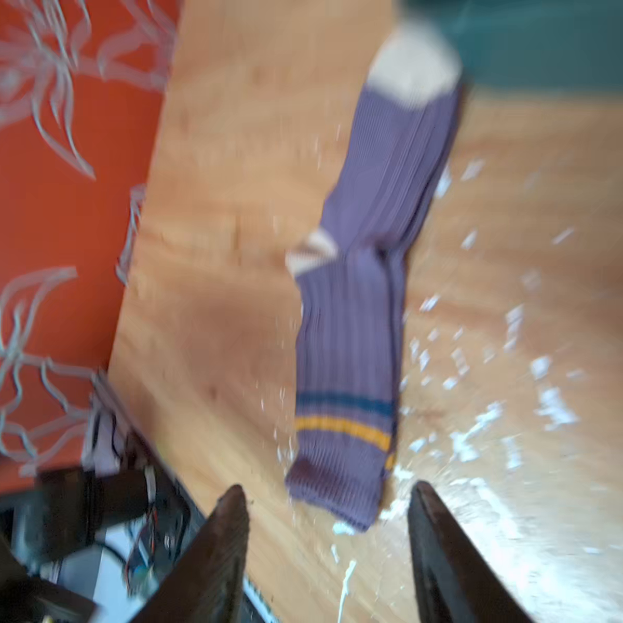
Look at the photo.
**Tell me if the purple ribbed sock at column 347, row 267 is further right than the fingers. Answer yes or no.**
yes

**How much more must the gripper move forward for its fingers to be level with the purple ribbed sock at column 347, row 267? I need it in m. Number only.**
0.193

